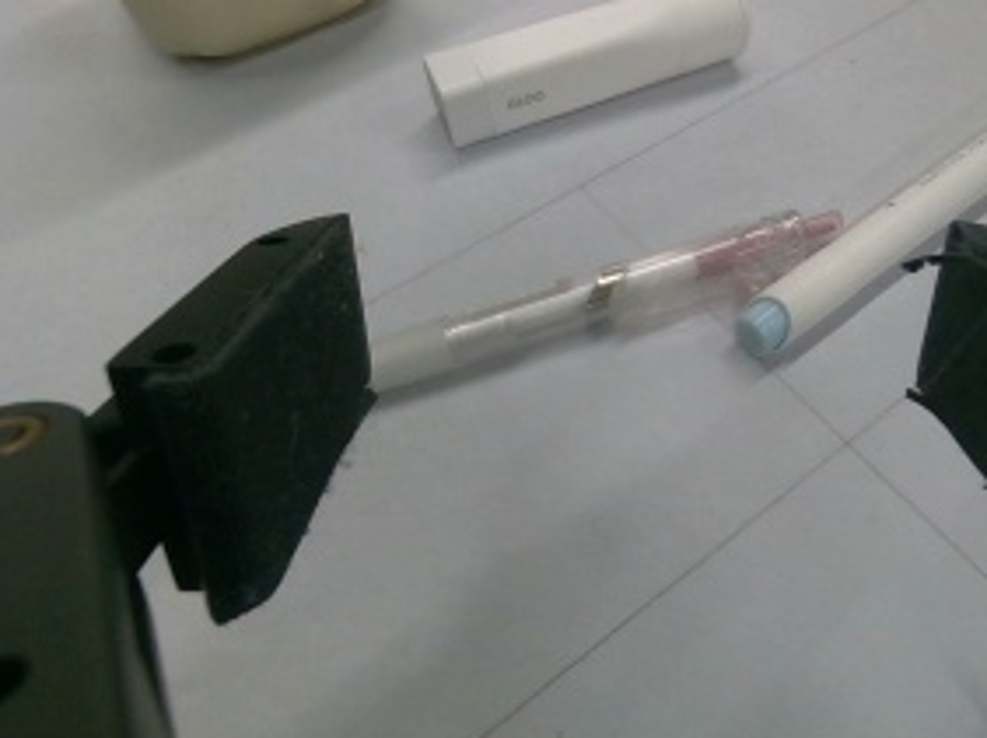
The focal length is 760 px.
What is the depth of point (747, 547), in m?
0.142
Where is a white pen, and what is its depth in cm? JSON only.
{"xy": [936, 180], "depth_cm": 18.1}
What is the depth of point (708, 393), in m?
0.161
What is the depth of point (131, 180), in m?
0.201
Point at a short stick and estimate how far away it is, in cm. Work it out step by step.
Position in the image: (589, 57)
Edge pixels: (434, 103), (747, 12)
Span in pixels = sqrt((747 - 434)**2 + (103 - 12)**2) = 326 px
Real span ~ 8.8 cm
Distance from the camera = focal length * real span / span in pixels = 760 * 8.8 / 326 = 20.5 cm
